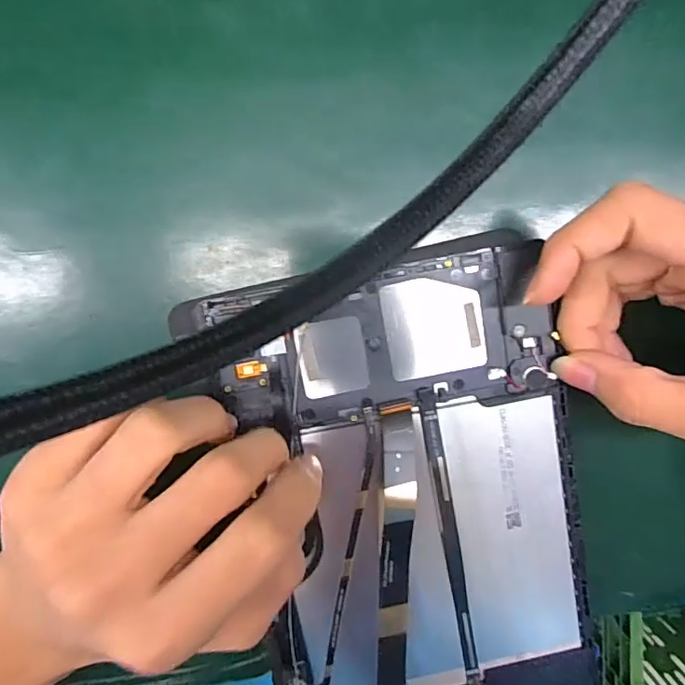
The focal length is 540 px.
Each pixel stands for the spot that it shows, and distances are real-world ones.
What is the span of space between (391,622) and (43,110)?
0.271m

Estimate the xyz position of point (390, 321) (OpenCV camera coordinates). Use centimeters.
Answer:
(2.1, -0.9, 23.1)

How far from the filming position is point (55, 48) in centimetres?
23.5

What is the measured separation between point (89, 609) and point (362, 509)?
116 mm

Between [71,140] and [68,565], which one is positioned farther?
[71,140]

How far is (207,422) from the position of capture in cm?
18.8

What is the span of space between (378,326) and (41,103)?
0.546ft

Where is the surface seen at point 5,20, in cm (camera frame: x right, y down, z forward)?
(-13.4, -12.8, 23.2)

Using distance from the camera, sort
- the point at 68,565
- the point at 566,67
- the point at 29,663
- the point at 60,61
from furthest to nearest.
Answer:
the point at 60,61 → the point at 29,663 → the point at 68,565 → the point at 566,67

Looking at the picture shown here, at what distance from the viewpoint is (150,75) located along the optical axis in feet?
0.776

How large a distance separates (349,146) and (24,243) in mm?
145

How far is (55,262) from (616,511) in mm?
304

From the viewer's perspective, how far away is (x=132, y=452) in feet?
0.545

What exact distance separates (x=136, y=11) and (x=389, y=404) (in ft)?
0.630

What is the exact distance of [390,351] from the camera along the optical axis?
0.232 m

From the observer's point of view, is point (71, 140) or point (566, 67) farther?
point (71, 140)

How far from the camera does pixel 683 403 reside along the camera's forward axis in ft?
0.632

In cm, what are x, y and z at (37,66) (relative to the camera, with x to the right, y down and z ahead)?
(-12.3, -11.2, 23.4)

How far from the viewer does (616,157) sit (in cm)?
25.9

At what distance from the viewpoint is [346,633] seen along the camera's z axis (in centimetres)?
24.6

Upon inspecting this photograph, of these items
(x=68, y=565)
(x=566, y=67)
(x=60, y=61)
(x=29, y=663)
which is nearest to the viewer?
(x=566, y=67)

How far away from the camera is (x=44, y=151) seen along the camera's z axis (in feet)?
0.779

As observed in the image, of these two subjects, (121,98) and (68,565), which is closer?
(68,565)
